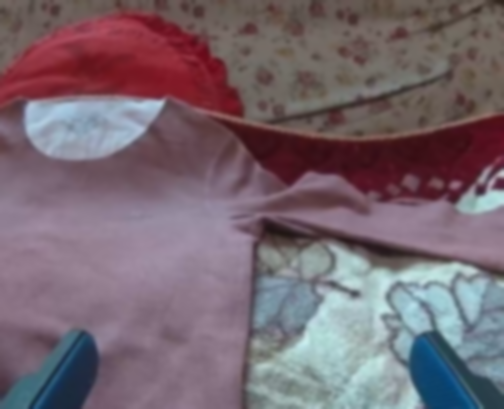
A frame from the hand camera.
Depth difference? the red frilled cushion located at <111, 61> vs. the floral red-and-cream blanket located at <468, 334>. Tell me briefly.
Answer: About 24.0 cm.
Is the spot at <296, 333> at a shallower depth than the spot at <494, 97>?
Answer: Yes
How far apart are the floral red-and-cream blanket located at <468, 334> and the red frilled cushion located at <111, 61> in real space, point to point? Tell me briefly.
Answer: Somewhere around 49.8 cm.
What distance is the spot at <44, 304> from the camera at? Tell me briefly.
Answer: Its depth is about 23.4 cm.
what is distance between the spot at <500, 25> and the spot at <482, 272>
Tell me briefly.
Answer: About 54.6 cm apart.
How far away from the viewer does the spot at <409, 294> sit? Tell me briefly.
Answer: Somewhere near 28.2 cm.
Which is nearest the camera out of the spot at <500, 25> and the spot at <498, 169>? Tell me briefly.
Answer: The spot at <498, 169> sits closer.
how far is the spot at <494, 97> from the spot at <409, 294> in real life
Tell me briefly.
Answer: Roughly 49.0 cm.
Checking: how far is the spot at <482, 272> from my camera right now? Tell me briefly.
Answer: That's 30.0 cm.
